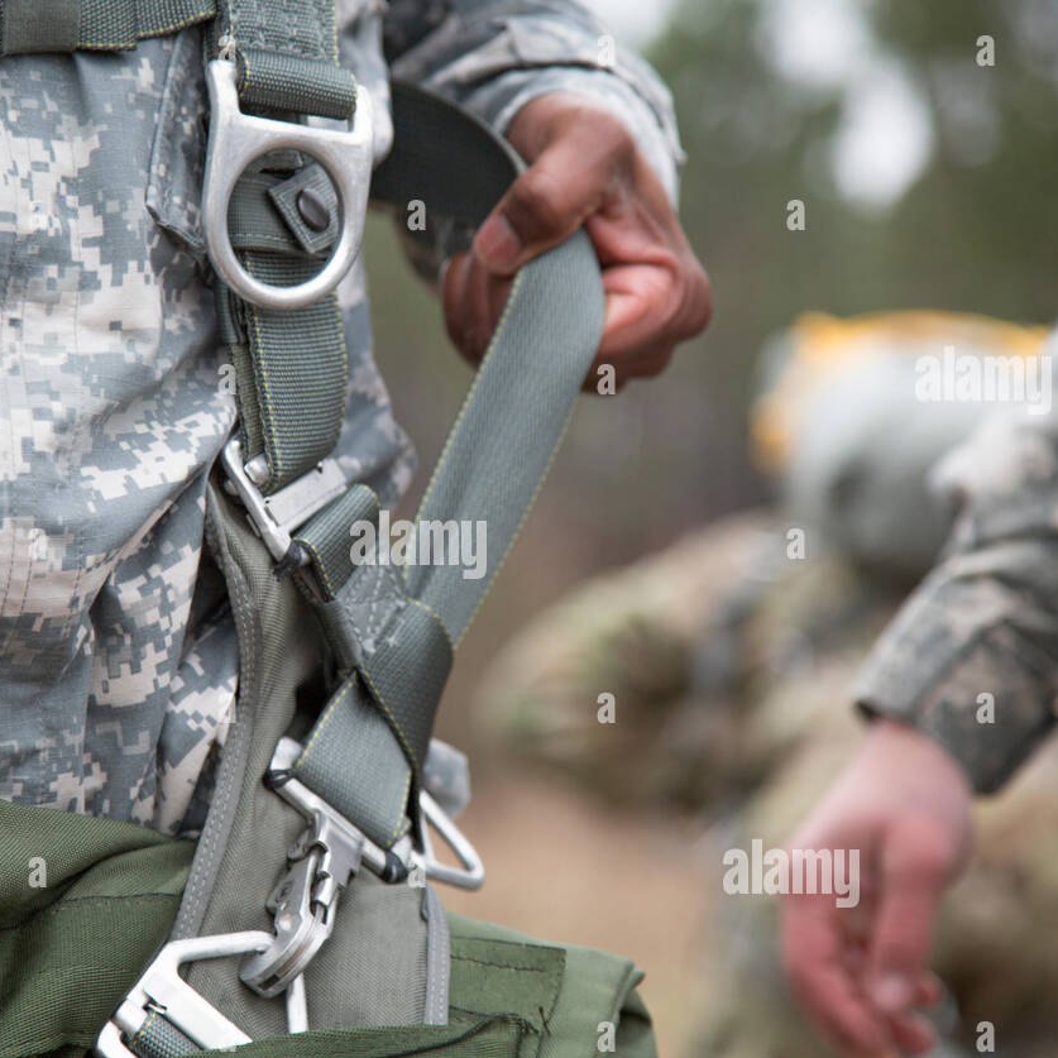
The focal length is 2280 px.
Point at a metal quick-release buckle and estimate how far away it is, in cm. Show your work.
Location: (336, 867)
Opposite edges: (242, 968), (432, 798)
Apparent size = √((432 − 242)² + (968 − 798)²) = 255 px
Physical size ≈ 10.0 cm
Depth = focal length × physical size / apparent size = 2280 × 10.0 / 255 = 89.4 cm
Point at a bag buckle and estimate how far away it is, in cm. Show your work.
Location: (258, 142)
Opposite edges: (228, 60), (310, 302)
Apparent size = √((310 − 228)² + (302 − 60)²) = 256 px
Physical size ≈ 9.8 cm
Depth = focal length × physical size / apparent size = 2280 × 9.8 / 256 = 87.3 cm
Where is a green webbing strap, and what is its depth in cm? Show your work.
Location: (458, 480)
Opposite edges: (379, 836), (511, 152)
Apparent size = √((511 − 379)² + (836 − 152)²) = 697 px
Physical size ≈ 29.8 cm
Depth = focal length × physical size / apparent size = 2280 × 29.8 / 697 = 97.5 cm
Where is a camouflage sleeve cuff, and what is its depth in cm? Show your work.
Location: (960, 693)
Opposite edges: (879, 641), (1040, 743)
Apparent size = √((1040 − 879)² + (743 − 641)²) = 191 px
Physical size ≈ 11.5 cm
Depth = focal length × physical size / apparent size = 2280 × 11.5 / 191 = 137.3 cm
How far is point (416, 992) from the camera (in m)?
0.889
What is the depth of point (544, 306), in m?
0.981
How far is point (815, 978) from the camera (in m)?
1.361
